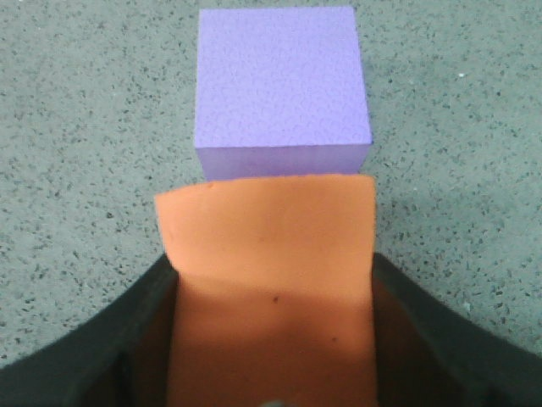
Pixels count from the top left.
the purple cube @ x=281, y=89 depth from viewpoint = 147 mm.
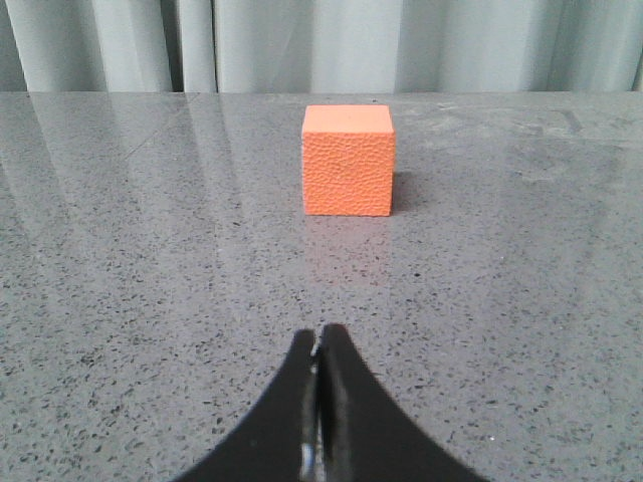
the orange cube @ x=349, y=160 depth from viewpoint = 319 mm.
